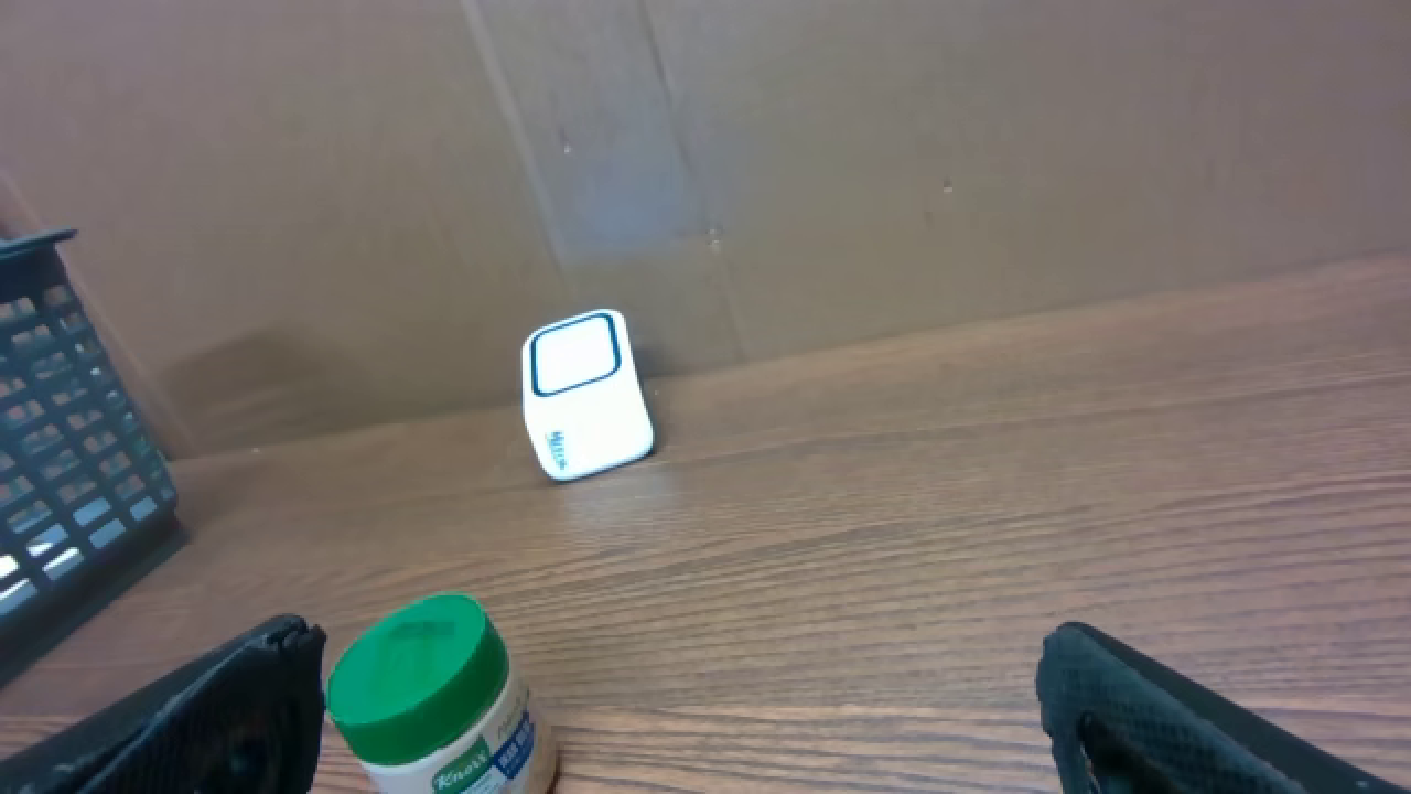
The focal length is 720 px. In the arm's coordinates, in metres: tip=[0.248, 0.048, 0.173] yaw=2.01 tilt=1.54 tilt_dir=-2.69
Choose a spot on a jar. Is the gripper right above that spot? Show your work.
Jar: at (437, 720)
Where the gripper would land: below the image
Offset right in the image ≈ -0.132 m
Offset up in the image ≈ 0.107 m
Image right, in the arm's axes = (cos(yaw), sin(yaw)) = (cos(2.01), sin(2.01)) = (-0.425, 0.905)
Image up, in the arm's axes = (-sin(yaw), cos(yaw)) = (-0.905, -0.425)
Move = offset right · image right + offset up · image up = -0.132 · (-0.425, 0.905) + 0.107 · (-0.905, -0.425) = (-0.041, -0.165) m
Target = tip + move = (0.248, 0.048) + (-0.041, -0.165) = (0.207, -0.117) m
Distance to move = √((-0.041)² + (-0.165)²) = 0.170 m
Lined up (within 0.02 m)? 0.170 ≥ 0.02, so no
